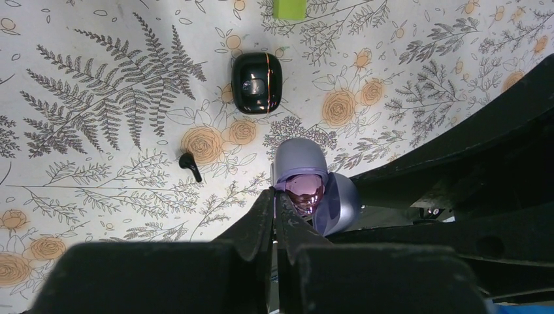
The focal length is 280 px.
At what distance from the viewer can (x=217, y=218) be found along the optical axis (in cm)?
30.8

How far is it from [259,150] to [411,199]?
0.167 meters

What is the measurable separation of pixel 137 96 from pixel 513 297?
276mm

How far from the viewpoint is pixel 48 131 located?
0.737ft

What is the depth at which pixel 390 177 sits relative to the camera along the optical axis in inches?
5.59

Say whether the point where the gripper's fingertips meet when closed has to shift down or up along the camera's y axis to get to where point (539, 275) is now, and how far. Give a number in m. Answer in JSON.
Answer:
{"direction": "down", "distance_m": 0.024}

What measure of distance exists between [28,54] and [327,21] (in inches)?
9.46

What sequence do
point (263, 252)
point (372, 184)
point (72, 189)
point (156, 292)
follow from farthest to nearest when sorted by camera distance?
1. point (72, 189)
2. point (372, 184)
3. point (263, 252)
4. point (156, 292)

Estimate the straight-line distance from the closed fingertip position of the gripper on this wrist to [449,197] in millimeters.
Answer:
96

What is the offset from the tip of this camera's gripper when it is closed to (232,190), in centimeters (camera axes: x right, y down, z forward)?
(-4.6, 1.4, 15.1)

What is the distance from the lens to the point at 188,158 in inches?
10.19

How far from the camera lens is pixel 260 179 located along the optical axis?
12.06 inches

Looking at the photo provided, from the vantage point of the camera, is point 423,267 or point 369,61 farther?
point 369,61

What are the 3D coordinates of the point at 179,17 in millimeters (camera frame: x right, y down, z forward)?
(-78, -113, 222)

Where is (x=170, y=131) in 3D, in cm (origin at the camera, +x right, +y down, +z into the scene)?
(-9.9, -2.6, 25.5)

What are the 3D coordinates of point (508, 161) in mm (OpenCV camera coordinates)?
(102, 1, 123)

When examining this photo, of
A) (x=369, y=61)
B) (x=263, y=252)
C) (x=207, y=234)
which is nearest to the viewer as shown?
(x=263, y=252)

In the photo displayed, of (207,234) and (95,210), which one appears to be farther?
(207,234)

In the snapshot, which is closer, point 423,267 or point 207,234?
point 423,267

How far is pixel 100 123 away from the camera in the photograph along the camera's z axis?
0.235m

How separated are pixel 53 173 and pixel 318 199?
235mm

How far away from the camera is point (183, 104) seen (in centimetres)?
24.9

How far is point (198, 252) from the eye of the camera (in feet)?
0.109

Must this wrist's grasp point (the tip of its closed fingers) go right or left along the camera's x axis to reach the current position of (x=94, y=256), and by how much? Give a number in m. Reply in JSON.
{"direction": "left", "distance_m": 0.019}

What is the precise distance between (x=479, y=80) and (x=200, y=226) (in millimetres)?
381

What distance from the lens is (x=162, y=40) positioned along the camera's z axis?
224 millimetres

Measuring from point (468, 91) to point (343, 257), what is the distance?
0.403m
